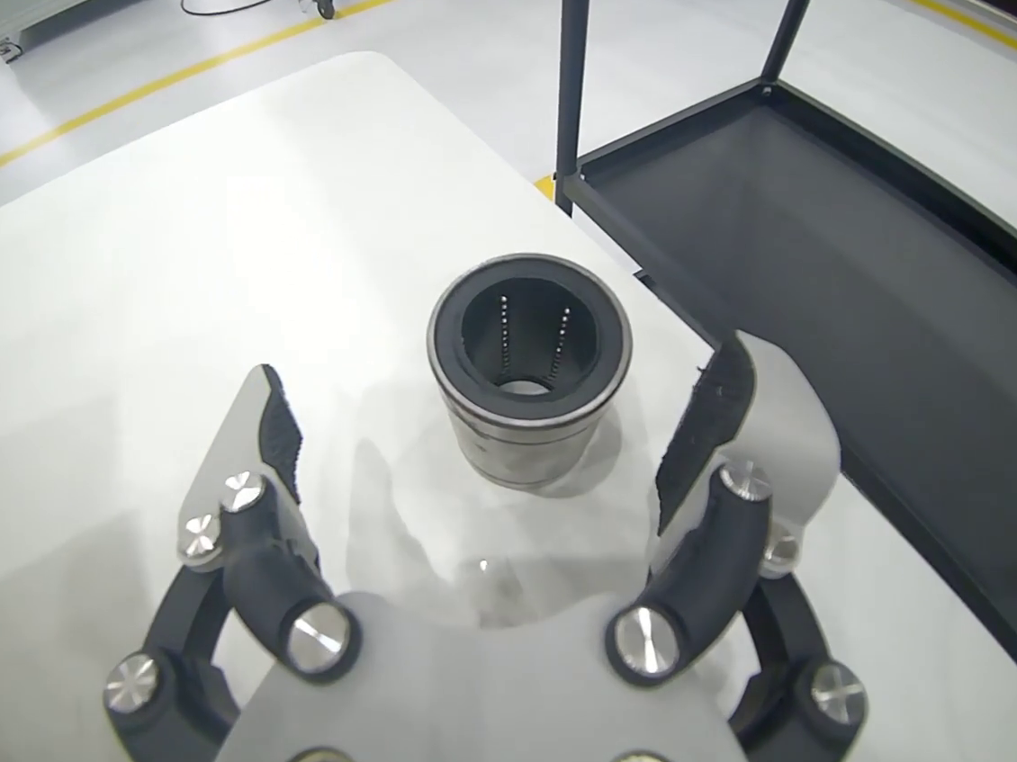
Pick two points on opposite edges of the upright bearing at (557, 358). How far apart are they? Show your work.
Real size ≈ 4.5 cm
Opposite edges: (444, 398), (630, 333)
Size in the image = √((630 − 444)² + (398 − 333)²) = 197 px
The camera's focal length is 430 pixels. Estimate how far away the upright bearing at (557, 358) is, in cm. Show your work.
Distance from the camera = focal length × real size / size in the image = 430 × 4.5 / 197 = 9.8 cm
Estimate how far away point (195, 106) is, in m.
1.51
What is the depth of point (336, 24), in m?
1.69
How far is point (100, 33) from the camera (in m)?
2.03
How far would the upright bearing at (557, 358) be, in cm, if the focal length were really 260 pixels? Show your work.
Distance from the camera = focal length × real size / size in the image = 260 × 4.5 / 197 = 5.9 cm
